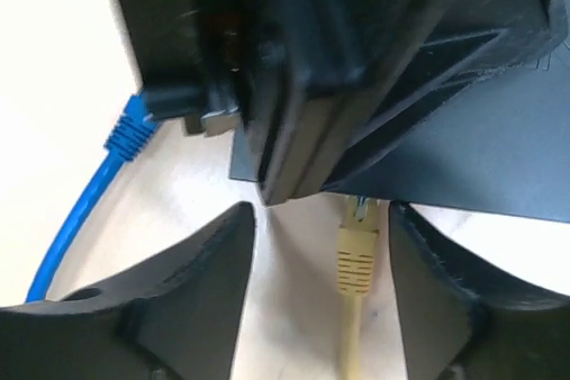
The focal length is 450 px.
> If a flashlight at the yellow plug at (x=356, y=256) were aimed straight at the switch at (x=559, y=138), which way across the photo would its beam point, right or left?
right
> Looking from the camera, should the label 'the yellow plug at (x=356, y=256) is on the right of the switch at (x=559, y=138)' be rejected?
yes
